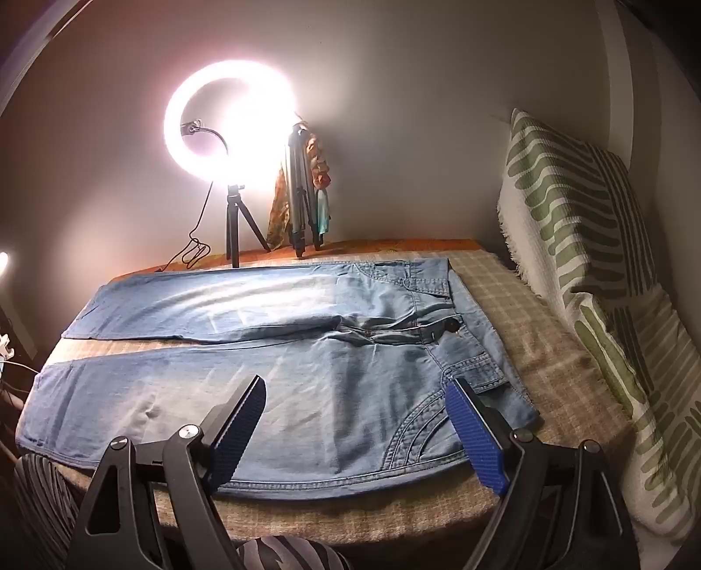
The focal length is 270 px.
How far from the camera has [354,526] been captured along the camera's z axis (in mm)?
197

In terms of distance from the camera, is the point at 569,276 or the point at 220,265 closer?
the point at 569,276

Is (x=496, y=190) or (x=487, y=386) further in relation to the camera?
(x=496, y=190)

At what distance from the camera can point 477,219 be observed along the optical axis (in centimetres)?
69.9

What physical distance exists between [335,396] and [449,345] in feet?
0.584

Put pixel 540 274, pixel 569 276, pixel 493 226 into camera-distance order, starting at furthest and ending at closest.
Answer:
1. pixel 493 226
2. pixel 540 274
3. pixel 569 276

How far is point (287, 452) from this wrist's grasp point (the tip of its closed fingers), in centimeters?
19.6

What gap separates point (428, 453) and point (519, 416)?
0.133m

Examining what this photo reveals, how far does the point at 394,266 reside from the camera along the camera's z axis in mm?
565

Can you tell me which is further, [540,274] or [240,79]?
[540,274]

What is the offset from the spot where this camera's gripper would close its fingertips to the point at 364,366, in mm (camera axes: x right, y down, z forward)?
(16, 52, 222)

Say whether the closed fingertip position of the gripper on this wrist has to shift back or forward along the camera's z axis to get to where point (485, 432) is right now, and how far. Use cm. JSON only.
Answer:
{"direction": "back", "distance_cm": 5.4}

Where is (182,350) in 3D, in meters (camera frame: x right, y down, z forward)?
(-0.276, 0.084, 0.375)

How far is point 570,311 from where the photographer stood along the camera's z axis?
0.428 m

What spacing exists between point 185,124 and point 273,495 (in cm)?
61.8

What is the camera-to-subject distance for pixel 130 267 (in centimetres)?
63.2

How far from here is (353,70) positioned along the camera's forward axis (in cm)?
44.8

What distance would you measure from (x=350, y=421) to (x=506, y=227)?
24.11 inches

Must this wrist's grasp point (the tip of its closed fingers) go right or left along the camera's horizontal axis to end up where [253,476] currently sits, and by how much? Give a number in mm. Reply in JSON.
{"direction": "left", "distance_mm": 104}

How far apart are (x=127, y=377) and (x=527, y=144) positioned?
97.5 centimetres

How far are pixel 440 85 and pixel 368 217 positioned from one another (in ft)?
1.324

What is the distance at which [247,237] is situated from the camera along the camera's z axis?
0.653m

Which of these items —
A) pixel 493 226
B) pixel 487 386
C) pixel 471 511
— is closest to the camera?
pixel 471 511

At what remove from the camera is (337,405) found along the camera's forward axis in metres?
0.306

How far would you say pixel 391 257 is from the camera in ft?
2.039

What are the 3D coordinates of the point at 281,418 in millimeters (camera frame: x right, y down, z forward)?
(-82, 140, 293)

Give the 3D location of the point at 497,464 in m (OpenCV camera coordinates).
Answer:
(0.045, 0.050, 0.062)
